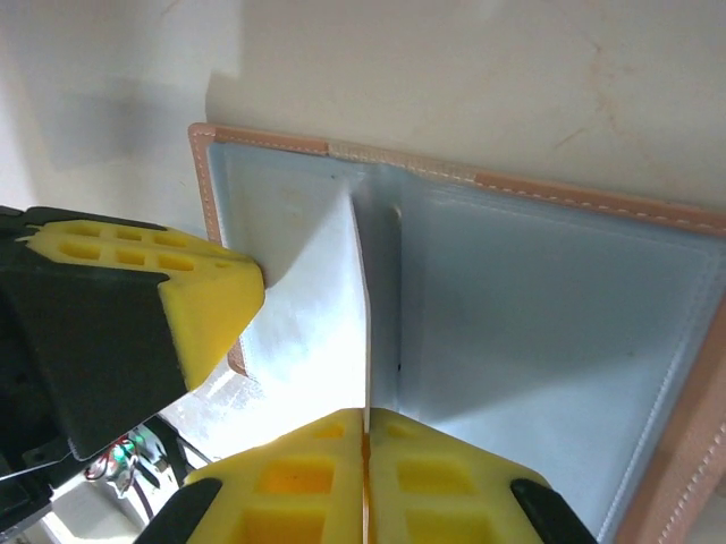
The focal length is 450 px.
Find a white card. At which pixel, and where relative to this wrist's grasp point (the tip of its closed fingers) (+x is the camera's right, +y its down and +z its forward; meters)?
(313,317), offset (-0.017, -0.018, 0.053)

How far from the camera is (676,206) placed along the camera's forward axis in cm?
7.8

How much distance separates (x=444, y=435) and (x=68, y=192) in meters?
0.255

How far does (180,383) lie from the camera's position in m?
0.124

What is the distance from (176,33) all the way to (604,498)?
0.584 feet

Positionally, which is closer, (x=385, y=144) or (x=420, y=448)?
(x=420, y=448)

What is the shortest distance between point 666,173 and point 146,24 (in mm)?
154

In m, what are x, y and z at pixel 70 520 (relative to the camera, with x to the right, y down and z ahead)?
(-0.315, 0.271, 0.480)

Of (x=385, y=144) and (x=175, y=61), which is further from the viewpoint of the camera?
(x=175, y=61)

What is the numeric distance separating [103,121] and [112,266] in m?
0.109

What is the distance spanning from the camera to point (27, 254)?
10.6cm

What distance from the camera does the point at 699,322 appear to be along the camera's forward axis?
81 mm

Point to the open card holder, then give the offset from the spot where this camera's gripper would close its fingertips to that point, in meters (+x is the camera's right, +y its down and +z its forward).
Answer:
[543,296], offset (0.039, -0.028, 0.004)

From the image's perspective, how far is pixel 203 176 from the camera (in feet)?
0.518

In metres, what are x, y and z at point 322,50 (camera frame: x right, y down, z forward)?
(-0.009, -0.054, 0.109)

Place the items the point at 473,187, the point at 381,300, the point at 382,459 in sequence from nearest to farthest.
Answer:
the point at 382,459
the point at 473,187
the point at 381,300

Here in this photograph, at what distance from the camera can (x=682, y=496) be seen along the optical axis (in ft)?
0.318

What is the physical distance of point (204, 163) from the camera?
0.512ft

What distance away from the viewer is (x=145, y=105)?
164mm
